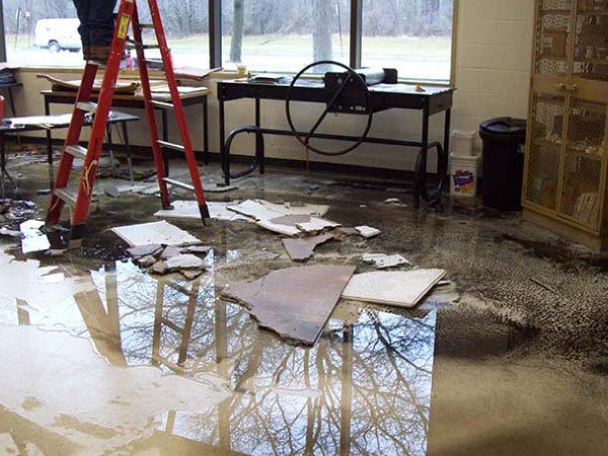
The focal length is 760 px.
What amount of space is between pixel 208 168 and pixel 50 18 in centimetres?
264

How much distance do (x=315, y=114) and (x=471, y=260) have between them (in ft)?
9.30

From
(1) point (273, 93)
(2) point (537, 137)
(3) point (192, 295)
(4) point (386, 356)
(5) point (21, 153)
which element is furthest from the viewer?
(5) point (21, 153)

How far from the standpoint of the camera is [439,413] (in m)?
2.85

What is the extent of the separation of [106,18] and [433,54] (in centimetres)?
296

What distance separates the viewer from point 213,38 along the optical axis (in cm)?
739

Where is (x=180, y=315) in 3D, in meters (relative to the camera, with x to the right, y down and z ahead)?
(-0.61, 0.43, 3.77)

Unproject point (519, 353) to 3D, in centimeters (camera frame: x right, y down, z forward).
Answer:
(95, 55, 337)

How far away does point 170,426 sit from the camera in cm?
275

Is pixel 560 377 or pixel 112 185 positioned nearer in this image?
pixel 560 377

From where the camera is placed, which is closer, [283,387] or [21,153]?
[283,387]

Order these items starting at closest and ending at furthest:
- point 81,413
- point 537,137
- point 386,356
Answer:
point 81,413, point 386,356, point 537,137

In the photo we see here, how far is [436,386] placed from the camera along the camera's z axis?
306 centimetres

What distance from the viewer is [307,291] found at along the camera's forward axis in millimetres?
4020

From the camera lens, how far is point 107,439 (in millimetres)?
2655

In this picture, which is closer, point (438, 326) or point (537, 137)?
point (438, 326)

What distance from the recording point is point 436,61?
661 cm

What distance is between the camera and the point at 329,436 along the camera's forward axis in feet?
8.86

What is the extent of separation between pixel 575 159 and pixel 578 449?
2730 millimetres

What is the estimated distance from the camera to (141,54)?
515 cm

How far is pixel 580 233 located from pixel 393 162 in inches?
86.4

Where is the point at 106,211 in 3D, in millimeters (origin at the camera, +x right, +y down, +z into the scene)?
(-1462, -124, 5664)

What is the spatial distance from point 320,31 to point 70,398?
4.86m
